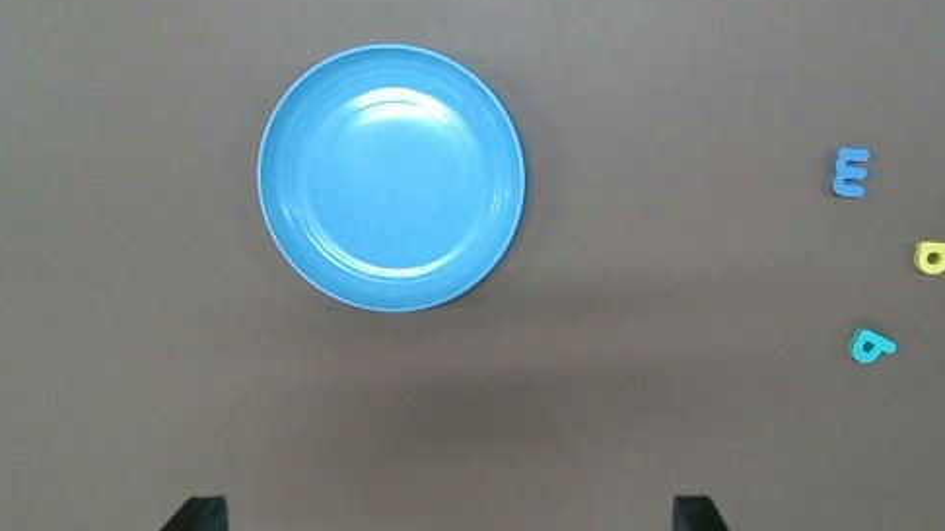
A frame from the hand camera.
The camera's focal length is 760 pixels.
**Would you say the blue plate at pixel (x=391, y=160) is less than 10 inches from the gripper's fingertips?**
Nope

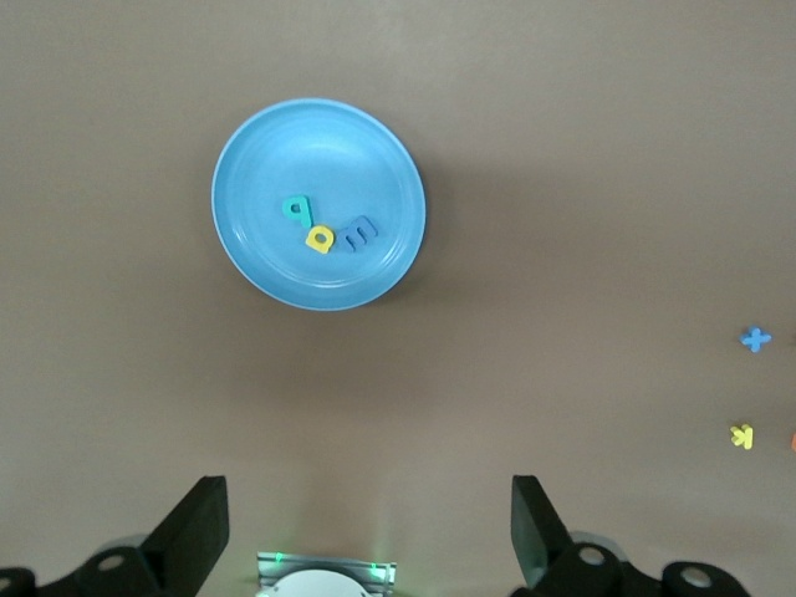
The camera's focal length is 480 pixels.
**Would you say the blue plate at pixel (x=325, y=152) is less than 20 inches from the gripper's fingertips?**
Yep

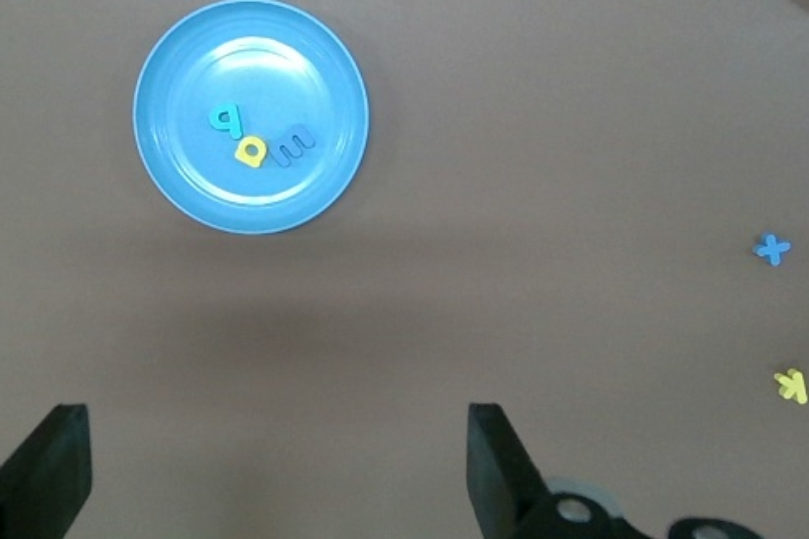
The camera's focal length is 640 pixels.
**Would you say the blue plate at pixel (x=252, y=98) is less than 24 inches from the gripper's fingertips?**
Yep

